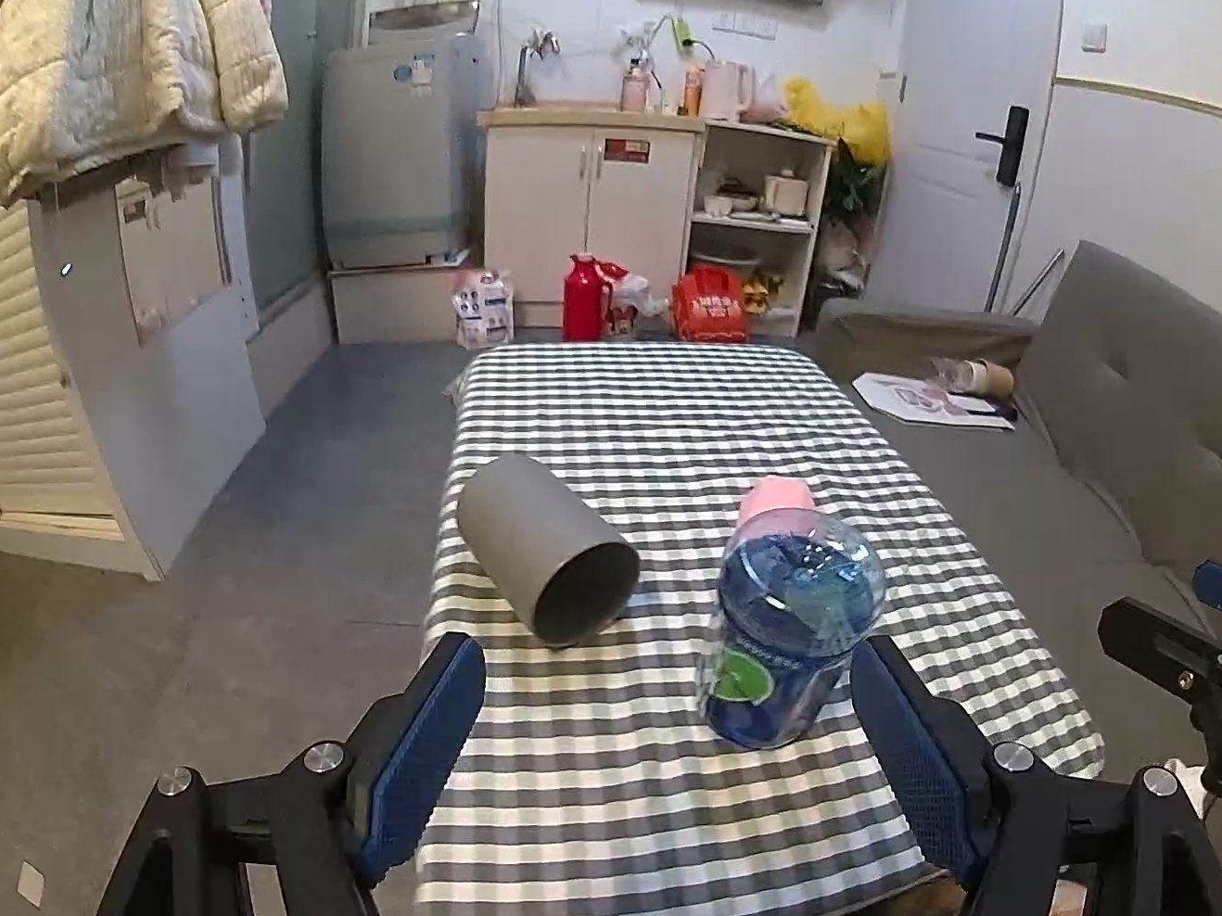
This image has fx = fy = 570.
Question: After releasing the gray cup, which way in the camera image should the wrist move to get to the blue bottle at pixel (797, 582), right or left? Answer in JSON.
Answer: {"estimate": "right"}

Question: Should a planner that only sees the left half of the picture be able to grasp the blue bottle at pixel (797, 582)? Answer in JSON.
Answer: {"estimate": "no"}

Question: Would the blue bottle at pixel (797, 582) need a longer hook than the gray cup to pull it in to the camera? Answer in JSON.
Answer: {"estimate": "no"}

